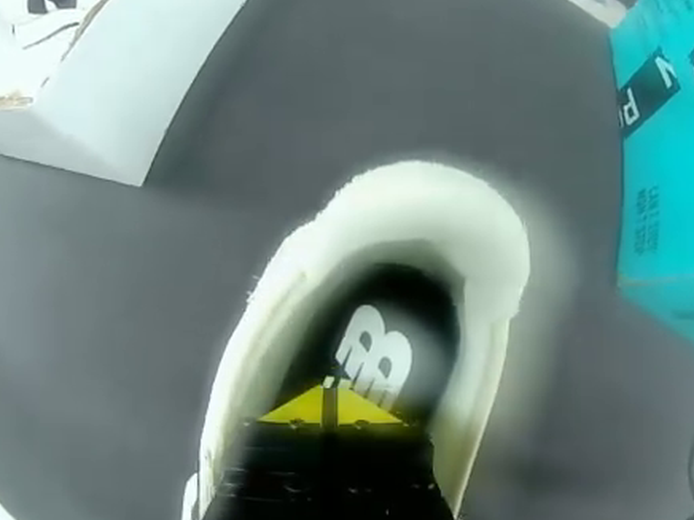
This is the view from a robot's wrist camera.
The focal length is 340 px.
In the depth comparison of the spot at pixel (99, 350) and the spot at pixel (206, 89), the closer one is the spot at pixel (99, 350).
From the spot at pixel (456, 75) to the spot at pixel (99, 350) it is 11 inches.
The camera is separated from the spot at pixel (449, 31) by 8 inches.
From the look of it, the spot at pixel (456, 75) is 7 inches from the camera.
The picture puts the spot at pixel (421, 96) at a depth of 7 inches.
The distance from the camera to the spot at pixel (557, 121) is 7 inches.
